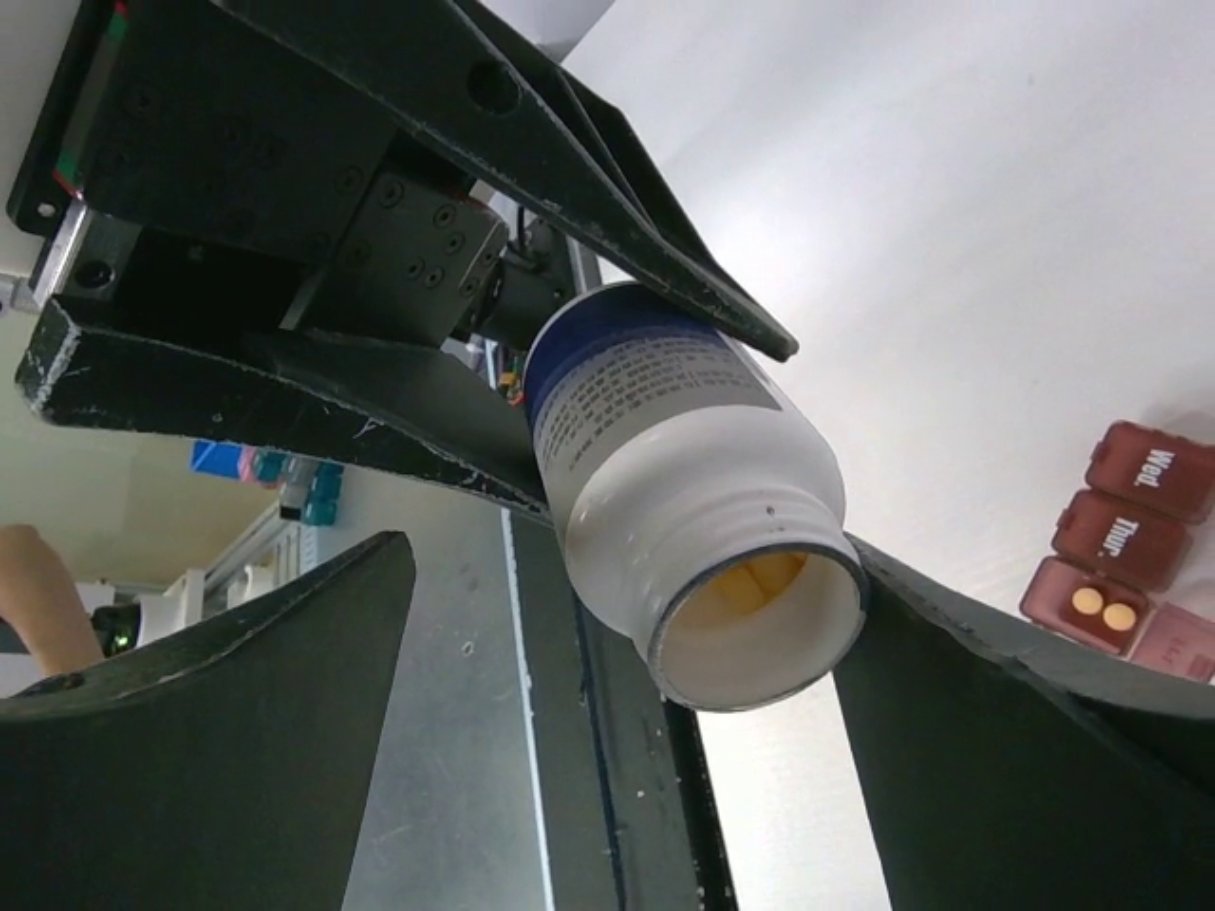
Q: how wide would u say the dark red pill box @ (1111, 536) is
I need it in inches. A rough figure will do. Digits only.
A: 1
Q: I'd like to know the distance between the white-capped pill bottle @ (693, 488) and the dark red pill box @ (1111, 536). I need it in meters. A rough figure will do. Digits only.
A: 0.24
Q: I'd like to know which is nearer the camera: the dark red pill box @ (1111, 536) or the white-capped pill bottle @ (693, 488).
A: white-capped pill bottle
